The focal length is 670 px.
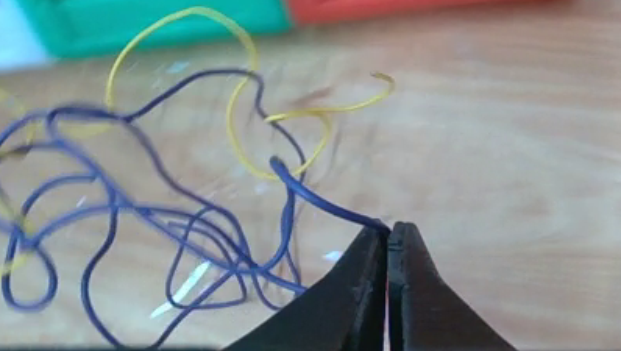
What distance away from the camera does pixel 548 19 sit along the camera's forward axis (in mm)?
266

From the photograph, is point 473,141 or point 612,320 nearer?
point 612,320

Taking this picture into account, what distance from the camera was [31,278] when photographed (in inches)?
13.43

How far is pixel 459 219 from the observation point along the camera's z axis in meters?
0.26

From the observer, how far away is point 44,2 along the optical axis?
311 mm

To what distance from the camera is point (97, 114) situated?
35.0 cm

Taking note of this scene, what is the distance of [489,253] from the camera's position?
0.833 ft

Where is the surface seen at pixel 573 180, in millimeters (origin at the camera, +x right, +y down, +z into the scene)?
(102, 2, 247)

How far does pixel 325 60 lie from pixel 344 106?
0.03 meters

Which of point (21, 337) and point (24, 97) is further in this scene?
point (24, 97)

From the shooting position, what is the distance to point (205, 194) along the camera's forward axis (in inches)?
12.34

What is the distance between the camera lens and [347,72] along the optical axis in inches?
11.75

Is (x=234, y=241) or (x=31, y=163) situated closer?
(x=234, y=241)

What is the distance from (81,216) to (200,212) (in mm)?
64

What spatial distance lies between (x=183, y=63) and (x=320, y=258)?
0.12 metres

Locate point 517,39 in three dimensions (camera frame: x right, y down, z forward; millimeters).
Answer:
(87, -57, 269)

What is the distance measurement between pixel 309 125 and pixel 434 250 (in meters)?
0.08

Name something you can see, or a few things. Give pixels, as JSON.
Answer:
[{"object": "dark purple cable", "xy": [124, 205]}]
